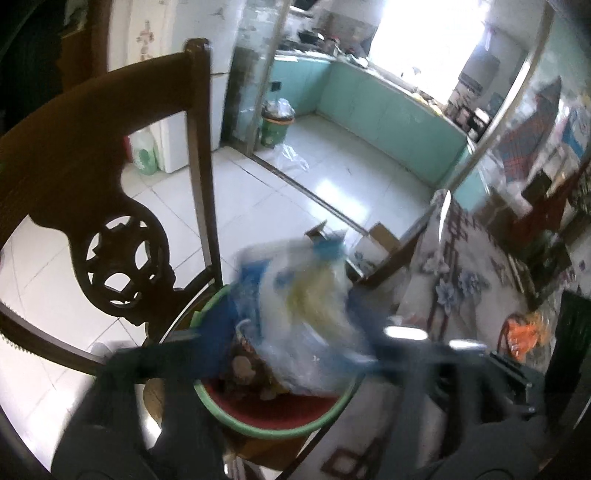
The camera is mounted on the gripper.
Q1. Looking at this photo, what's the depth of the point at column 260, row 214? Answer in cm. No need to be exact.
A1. The depth is 131 centimetres.

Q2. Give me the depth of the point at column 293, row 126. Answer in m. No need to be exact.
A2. The point at column 293, row 126 sits about 2.13 metres away.

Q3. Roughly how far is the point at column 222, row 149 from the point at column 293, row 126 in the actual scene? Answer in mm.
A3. My estimate is 882 millimetres.

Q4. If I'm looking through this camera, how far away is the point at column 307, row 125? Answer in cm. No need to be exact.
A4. 223 centimetres or so.

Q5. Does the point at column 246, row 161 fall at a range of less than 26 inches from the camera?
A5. no

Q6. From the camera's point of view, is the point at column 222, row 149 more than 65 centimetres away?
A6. yes

